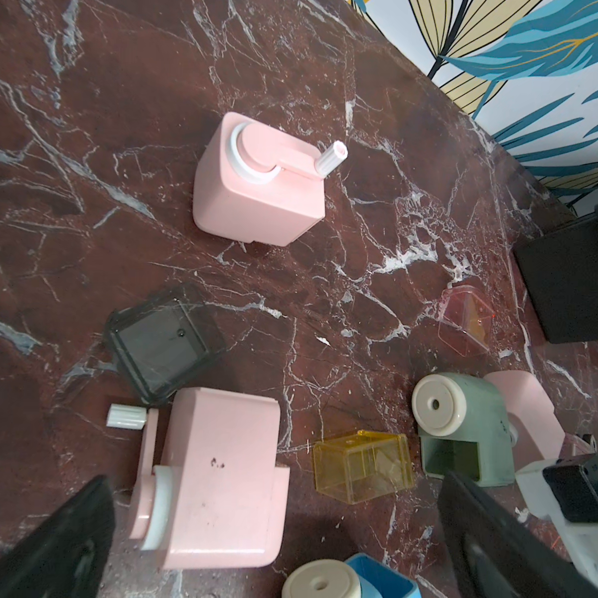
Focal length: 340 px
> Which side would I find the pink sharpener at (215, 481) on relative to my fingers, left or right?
left
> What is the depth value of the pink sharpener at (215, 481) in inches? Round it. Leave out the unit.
6
